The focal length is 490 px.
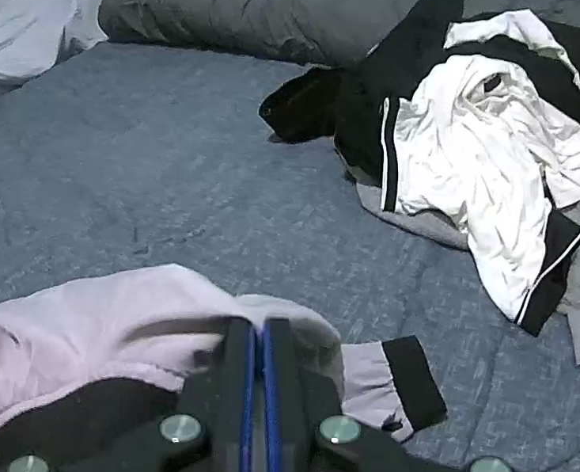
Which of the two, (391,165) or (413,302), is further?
(391,165)

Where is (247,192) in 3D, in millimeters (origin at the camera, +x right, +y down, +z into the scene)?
(-60, -62, 690)

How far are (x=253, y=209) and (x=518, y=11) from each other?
59.7 centimetres

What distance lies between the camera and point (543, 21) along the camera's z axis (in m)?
0.752

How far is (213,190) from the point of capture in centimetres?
69.7

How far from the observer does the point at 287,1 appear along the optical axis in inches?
37.21

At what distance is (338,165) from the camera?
73.1 cm

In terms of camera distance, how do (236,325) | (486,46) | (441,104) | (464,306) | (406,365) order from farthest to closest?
(486,46), (441,104), (464,306), (406,365), (236,325)

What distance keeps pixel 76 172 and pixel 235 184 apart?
276 millimetres

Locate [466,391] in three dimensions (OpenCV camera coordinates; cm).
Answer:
(17.6, 15.5, 44.7)

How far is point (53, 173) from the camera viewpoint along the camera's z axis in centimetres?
74.7

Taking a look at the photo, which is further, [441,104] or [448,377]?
[441,104]

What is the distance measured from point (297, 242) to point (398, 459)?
53.4 cm

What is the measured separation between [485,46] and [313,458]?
80.8 centimetres

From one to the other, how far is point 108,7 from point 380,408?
1124 mm

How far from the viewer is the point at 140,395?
0.383ft

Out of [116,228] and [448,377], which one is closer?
[448,377]

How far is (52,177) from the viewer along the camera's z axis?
2.424 ft

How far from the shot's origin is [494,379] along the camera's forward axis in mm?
453

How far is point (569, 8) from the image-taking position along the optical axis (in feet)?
2.570

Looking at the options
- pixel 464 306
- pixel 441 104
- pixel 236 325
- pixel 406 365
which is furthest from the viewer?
pixel 441 104

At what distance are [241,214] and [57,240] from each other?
0.260 meters

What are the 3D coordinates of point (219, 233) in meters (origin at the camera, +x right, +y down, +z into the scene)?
(-0.090, -0.003, 0.624)
